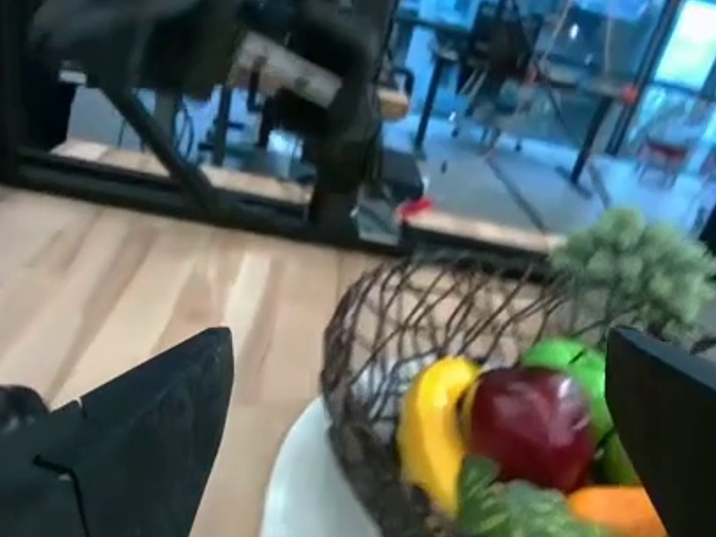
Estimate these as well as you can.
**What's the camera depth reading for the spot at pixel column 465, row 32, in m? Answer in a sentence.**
The spot at pixel column 465, row 32 sits 4.03 m from the camera.

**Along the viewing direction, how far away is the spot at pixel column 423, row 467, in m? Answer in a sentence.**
Looking through the camera, the spot at pixel column 423, row 467 is about 0.33 m away.

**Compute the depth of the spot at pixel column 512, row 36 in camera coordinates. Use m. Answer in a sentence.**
The spot at pixel column 512, row 36 sits 3.99 m from the camera.

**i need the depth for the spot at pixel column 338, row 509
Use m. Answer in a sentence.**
The z-distance from the camera to the spot at pixel column 338, row 509 is 0.34 m.

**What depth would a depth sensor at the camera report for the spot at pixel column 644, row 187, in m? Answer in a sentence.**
From where the picture was taken, the spot at pixel column 644, row 187 is about 4.31 m away.

